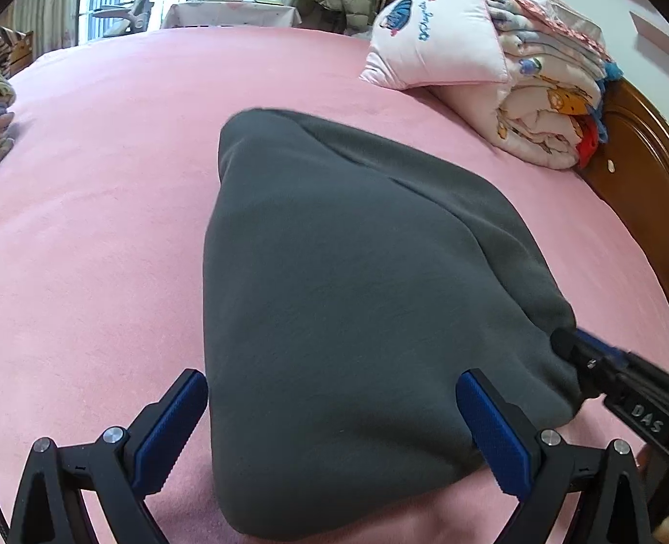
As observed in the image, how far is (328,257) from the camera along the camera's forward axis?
13.3 cm

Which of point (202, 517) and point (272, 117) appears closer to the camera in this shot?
point (202, 517)

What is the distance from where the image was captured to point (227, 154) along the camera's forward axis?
0.18 meters

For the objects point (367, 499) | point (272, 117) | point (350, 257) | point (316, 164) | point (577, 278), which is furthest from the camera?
point (577, 278)

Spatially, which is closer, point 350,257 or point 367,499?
point 367,499

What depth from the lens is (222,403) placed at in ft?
0.35

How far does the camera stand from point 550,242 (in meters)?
0.40

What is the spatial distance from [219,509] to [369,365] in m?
0.10

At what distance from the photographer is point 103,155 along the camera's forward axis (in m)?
0.23

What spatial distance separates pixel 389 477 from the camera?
0.10 metres

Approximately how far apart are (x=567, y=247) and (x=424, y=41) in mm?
519

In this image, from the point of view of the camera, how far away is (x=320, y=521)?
3.57 inches

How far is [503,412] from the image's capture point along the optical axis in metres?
0.07

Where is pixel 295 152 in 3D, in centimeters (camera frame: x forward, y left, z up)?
(17.3, 2.4, 7.4)

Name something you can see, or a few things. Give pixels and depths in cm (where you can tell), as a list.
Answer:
- pink bed (85, 203): 18.7 cm
- wooden headboard (644, 192)
- dark grey garment (344, 273): 13.1 cm

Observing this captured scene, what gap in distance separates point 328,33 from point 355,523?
1.55 m

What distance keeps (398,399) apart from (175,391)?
0.270 feet

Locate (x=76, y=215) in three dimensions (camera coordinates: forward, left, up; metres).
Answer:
(0.176, 0.213, 0.051)
